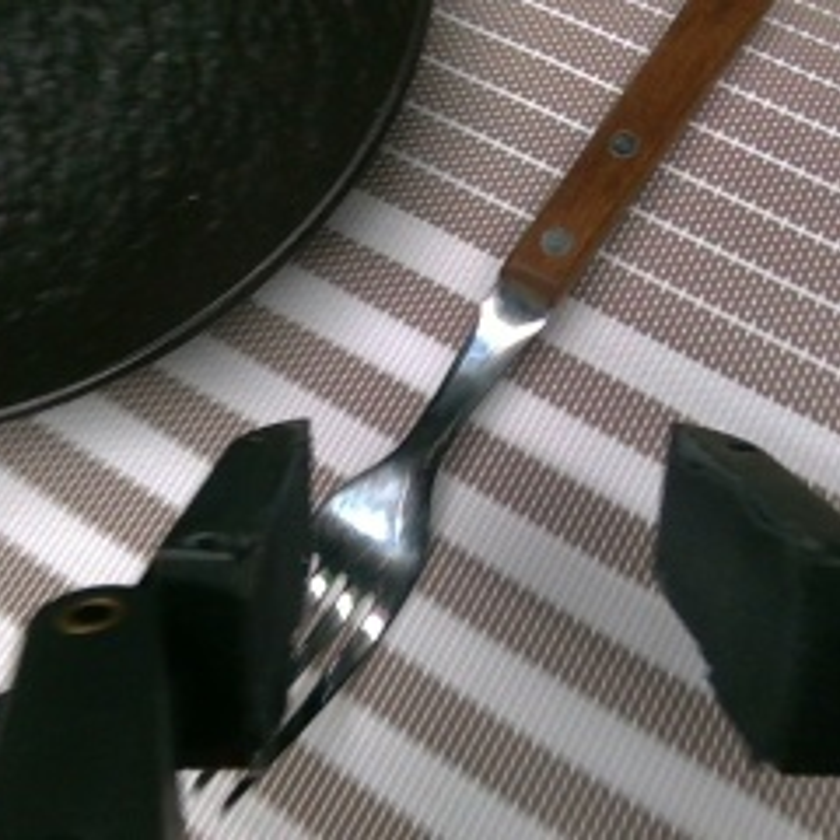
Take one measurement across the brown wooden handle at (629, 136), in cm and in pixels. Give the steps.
True span ~ 1.4 cm
Edge pixels: (606, 120), (661, 158)
Span in pixels = sqrt((661 - 606)**2 + (158 - 120)**2) = 67 px
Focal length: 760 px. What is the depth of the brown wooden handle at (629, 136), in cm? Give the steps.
Depth = focal length * true span / span in pixels = 760 * 1.4 / 67 = 15.9 cm
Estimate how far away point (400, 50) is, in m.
0.150
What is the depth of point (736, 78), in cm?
17.2
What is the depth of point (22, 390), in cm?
13.8
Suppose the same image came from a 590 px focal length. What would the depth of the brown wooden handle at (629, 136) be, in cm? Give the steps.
Depth = focal length * true span / span in pixels = 590 * 1.4 / 67 = 12.3 cm
